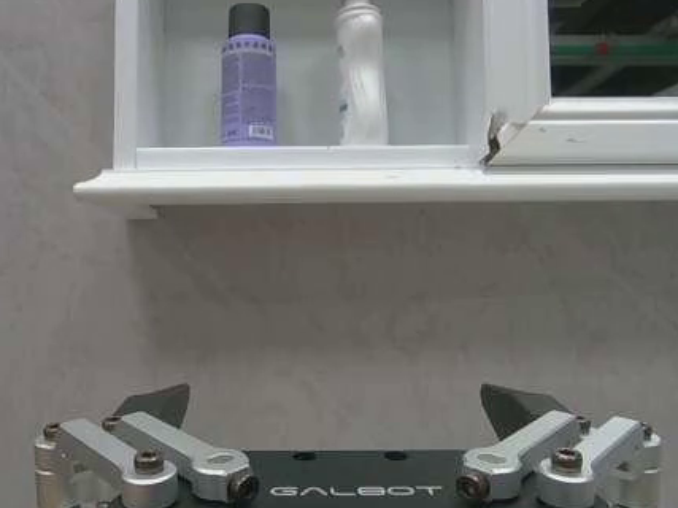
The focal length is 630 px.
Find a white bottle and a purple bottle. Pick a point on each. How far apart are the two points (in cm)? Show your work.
White bottle: at (361, 67), depth ≈ 49.8 cm
Purple bottle: at (248, 76), depth ≈ 48.6 cm
Offset across the image ≈ 9.0 cm
Depth offset = 49.8 − 48.6 = 1.2 cm
Distance = √(offset across the image² + depth offset²) = √(9.0² + 1.2²) = 9.1 cm
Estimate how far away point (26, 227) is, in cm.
56.7
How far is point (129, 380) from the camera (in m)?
0.557
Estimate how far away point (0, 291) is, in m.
0.563
